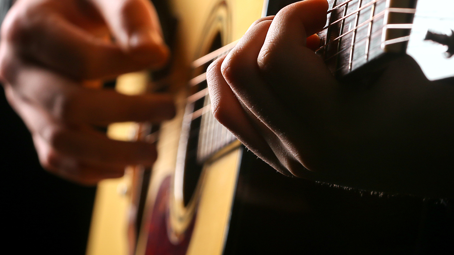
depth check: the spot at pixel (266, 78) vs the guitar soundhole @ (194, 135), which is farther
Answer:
The guitar soundhole @ (194, 135)
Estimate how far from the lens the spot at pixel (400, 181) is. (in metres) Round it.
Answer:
Approximately 0.19 metres
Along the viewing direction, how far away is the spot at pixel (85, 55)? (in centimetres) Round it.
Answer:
Approximately 36 centimetres
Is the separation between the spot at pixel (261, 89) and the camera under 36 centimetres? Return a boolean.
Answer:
True
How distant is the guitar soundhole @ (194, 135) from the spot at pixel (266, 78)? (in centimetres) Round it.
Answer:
Approximately 16 centimetres
